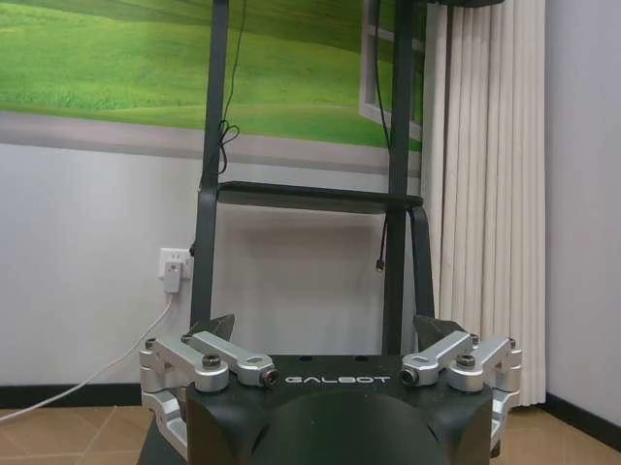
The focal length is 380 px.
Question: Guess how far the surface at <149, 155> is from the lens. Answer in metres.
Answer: About 1.052m.

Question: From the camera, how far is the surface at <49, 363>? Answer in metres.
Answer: About 0.996m.

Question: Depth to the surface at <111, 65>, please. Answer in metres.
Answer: About 1.035m.

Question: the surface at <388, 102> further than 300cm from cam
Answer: No.

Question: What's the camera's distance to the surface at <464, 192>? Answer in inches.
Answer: About 42.2in.

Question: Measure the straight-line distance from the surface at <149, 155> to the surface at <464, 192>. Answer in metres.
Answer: About 0.889m.

